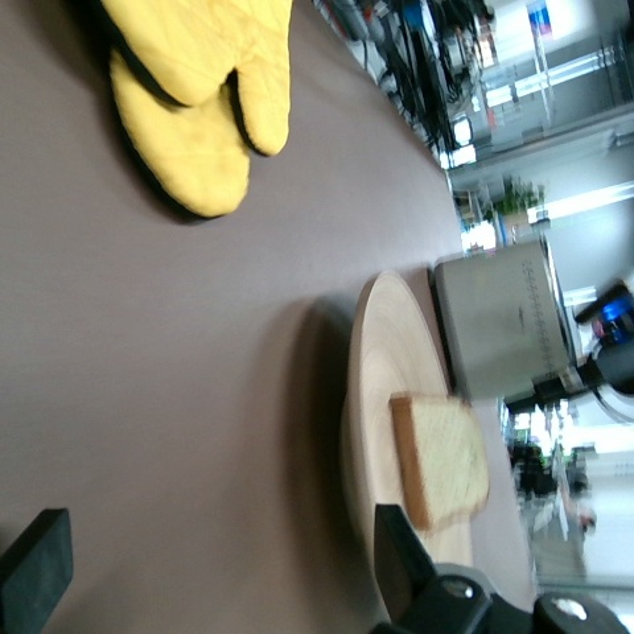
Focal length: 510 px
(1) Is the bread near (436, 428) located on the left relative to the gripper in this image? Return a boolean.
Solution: False
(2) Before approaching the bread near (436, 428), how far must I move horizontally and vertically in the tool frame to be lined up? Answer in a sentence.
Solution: The alignment correction needed for the bread near (436, 428) in the gripper's own frame is 6.0 in to the right and 1.7 in down.
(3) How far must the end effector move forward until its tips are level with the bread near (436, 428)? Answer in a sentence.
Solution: Projected onto the approach axis, the distance from the fingertips to the bread near (436, 428) comes to 9.4 in.
